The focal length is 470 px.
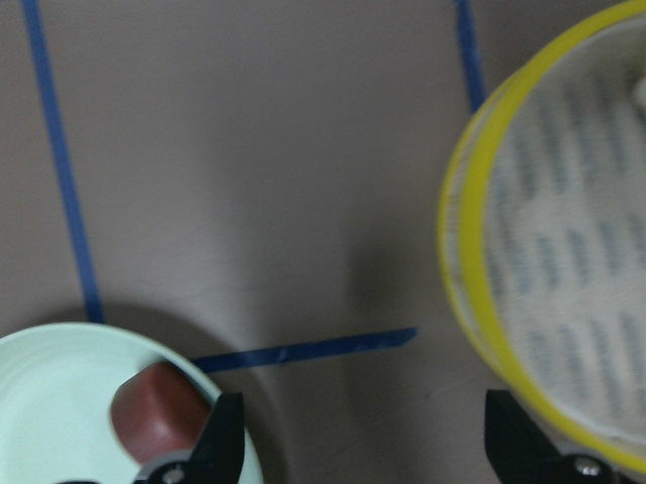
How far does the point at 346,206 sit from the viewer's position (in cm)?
27.7

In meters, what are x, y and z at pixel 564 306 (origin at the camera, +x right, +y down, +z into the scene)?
(0.115, 0.030, 0.226)

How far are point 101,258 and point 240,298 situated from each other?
3.45 inches

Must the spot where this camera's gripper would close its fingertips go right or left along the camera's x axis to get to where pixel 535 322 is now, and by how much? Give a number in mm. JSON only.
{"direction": "right", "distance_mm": 86}

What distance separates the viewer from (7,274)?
0.931 feet

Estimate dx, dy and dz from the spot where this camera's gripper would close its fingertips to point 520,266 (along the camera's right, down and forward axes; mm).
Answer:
(82, -46, 67)

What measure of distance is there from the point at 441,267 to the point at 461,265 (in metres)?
0.077

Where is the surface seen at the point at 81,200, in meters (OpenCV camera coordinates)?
(-0.147, -0.026, 0.281)

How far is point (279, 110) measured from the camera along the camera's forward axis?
0.907ft

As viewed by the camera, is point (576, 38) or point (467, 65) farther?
point (467, 65)

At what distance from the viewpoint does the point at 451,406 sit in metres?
0.277

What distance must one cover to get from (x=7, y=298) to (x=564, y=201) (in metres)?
0.321

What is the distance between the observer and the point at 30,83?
280 millimetres

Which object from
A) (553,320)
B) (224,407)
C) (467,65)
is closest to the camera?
(224,407)

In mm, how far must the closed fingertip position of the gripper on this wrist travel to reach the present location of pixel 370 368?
120

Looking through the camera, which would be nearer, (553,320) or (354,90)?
(553,320)

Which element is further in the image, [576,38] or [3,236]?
[3,236]

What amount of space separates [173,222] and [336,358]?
5.01 inches

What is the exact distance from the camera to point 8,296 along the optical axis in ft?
0.932

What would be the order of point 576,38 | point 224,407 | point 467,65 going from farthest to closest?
1. point 467,65
2. point 576,38
3. point 224,407

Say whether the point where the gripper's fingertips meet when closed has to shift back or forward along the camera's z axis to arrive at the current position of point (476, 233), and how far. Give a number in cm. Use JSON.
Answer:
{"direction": "forward", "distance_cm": 3.2}

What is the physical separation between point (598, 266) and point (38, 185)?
0.315 metres

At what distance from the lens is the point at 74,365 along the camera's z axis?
0.275m

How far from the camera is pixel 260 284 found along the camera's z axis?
280 mm

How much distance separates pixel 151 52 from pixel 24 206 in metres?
0.120

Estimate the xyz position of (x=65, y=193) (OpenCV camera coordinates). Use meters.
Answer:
(-0.157, -0.031, 0.282)

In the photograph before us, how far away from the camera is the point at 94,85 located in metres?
0.279
